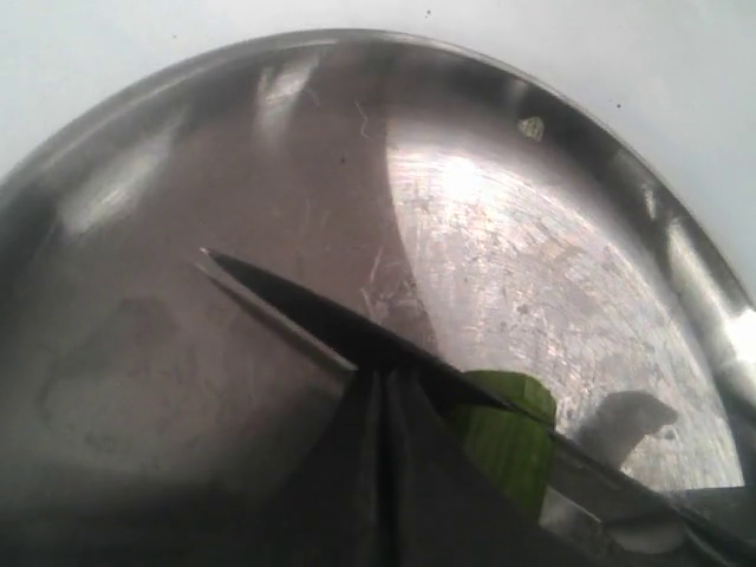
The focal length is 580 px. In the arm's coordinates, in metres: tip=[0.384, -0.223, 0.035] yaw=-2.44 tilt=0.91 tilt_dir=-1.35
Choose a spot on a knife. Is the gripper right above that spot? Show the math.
Knife: pixel (295, 310)
Where the gripper would land: (342, 423)
Gap right in the picture ≈ -0.015 m
Gap up in the picture ≈ 0.024 m
Picture right, in the arm's axes = (cos(yaw), sin(yaw)) = (cos(-2.44), sin(-2.44)) = (-0.764, -0.645)
Picture up, in the arm's axes = (-sin(yaw), cos(yaw)) = (0.645, -0.764)
Move = gap right · picture right + gap up · picture up = -0.015 · (-0.764, -0.645) + 0.024 · (0.645, -0.764) = (0.027, -0.009) m
Target = tip + move = (0.384, -0.223) + (0.027, -0.009) = (0.411, -0.232) m
Length of the move = √(0.027² + (-0.009)²) = 0.028 m
Lined up (within 0.02 m)? 0.028 ≥ 0.02, so no
